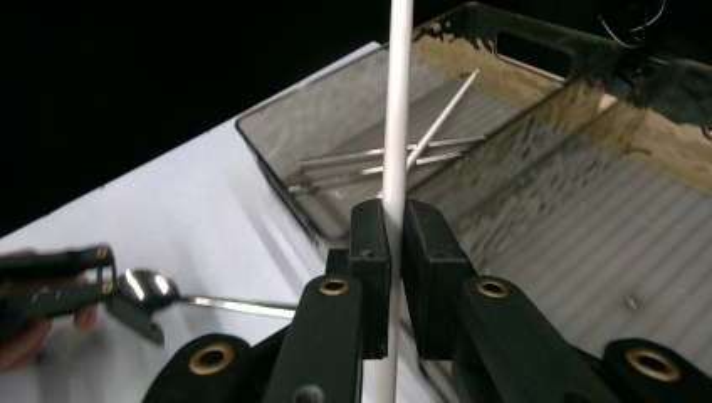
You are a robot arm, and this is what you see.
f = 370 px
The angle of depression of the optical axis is 48°.
